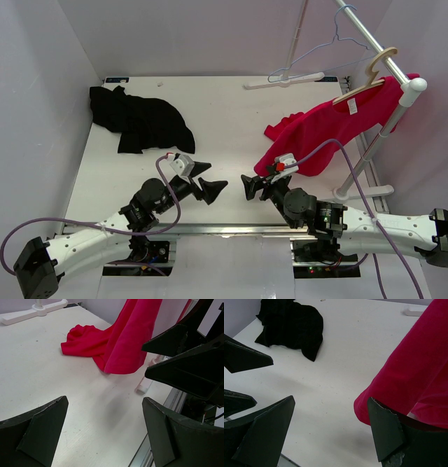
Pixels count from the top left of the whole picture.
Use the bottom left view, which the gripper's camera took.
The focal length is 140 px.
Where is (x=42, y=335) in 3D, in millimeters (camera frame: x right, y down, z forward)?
(-258, -189, 524)

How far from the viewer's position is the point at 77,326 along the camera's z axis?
580 mm

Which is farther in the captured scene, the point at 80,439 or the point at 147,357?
the point at 147,357

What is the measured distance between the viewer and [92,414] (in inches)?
14.13

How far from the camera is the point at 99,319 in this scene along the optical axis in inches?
29.12

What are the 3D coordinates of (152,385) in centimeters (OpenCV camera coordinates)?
(15.6, 0.5, 49.2)

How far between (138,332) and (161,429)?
18.9cm

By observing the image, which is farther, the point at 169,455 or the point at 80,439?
the point at 80,439

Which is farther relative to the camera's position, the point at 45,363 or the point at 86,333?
the point at 86,333

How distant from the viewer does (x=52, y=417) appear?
0.370ft

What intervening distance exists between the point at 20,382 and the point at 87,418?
208mm

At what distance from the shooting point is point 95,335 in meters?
0.56

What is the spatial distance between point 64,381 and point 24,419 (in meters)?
0.33

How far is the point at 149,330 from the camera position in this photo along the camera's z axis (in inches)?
9.44

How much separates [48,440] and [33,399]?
27.9 centimetres

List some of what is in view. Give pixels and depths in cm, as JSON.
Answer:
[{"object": "white table", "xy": [35, 362], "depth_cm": 42.7}, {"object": "red shirt", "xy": [122, 337], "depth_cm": 25.9}]

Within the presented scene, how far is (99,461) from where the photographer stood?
29.2cm

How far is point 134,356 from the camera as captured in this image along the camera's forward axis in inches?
10.27
